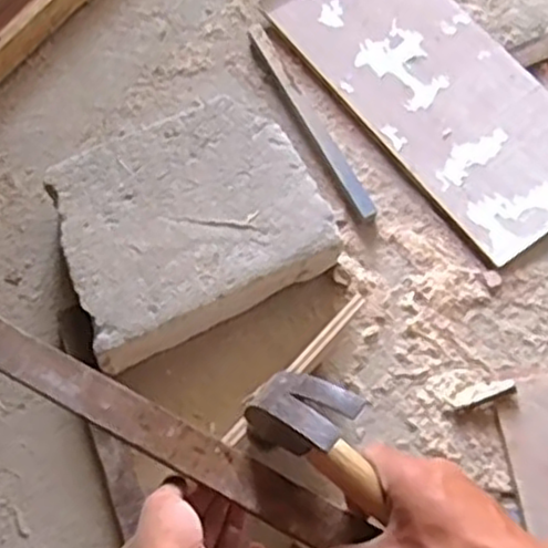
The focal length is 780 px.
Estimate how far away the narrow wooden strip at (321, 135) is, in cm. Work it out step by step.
Edges: (251, 28), (372, 221)
Physical size ~ 24.7 cm
Apparent size = sqrt((372 - 251)**2 + (221 - 28)**2) = 228 px
Depth = focal length * physical size / apparent size = 780 * 24.7 / 228 = 84.5 cm
